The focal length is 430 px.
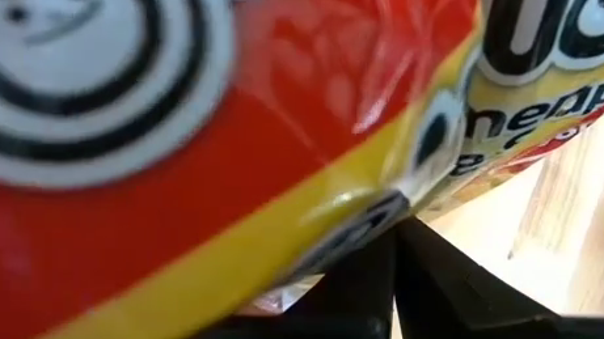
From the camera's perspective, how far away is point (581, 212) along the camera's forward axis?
22.6 centimetres

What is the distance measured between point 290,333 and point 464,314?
32mm

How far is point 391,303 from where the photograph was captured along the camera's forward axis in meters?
0.064

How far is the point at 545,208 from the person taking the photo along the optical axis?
0.219 m

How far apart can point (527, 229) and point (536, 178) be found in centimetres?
2.8

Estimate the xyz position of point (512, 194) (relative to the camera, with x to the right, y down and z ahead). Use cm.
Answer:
(11.1, 1.3, 21.3)

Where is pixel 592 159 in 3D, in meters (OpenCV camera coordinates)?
(0.172, -0.006, 0.231)

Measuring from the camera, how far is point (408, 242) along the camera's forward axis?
0.085 m

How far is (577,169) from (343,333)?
0.810 feet

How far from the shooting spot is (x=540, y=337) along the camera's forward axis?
3.6cm

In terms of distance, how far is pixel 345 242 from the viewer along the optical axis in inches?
2.75

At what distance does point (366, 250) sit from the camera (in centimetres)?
8.0

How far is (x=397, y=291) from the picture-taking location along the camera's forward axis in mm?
91

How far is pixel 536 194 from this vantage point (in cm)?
21.8

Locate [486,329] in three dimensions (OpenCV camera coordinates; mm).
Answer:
(22, 19, 49)

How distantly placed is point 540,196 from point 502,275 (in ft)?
0.161
